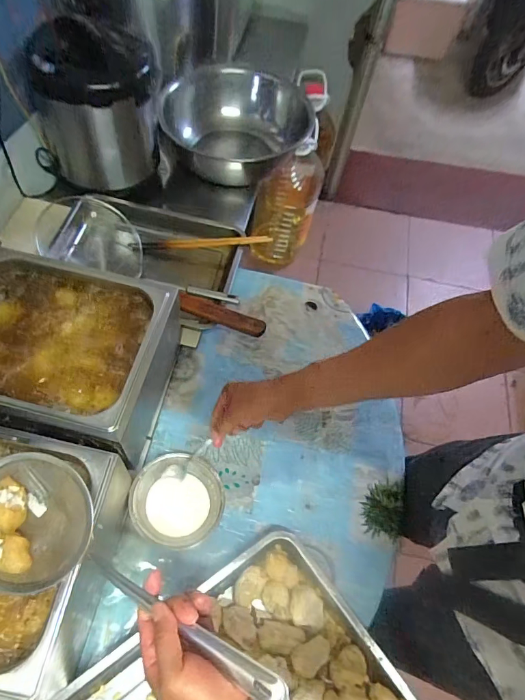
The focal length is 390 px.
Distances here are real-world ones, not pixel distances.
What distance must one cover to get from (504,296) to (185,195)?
913 mm

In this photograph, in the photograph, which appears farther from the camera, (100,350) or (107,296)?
(107,296)

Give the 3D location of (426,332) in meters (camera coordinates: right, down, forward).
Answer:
(0.173, -0.014, 0.452)

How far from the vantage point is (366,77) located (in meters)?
2.050

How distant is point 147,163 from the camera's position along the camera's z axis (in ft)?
3.129

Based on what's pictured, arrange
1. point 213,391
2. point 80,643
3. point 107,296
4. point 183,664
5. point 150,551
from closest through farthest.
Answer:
1. point 183,664
2. point 80,643
3. point 150,551
4. point 107,296
5. point 213,391

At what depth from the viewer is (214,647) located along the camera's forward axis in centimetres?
31.5

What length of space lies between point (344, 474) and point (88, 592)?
469 mm

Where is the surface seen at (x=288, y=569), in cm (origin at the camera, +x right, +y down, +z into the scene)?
(3.9, 34.4, 57.8)

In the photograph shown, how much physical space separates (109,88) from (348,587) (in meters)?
1.000

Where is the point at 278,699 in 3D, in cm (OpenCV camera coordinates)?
(1.4, 28.9, 29.2)

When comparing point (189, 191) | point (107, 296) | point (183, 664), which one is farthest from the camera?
point (189, 191)

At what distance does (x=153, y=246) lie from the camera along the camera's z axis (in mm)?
890

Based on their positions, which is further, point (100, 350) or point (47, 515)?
point (100, 350)

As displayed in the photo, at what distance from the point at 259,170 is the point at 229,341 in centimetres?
47.1

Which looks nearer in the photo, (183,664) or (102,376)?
(183,664)

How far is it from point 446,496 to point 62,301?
642 millimetres

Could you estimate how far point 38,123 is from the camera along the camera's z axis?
33.53 inches

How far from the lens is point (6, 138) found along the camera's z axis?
33.97 inches

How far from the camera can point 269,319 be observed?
0.868 metres

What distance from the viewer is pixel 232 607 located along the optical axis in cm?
53.8

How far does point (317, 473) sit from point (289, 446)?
2.74 inches

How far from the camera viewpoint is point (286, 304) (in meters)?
0.902
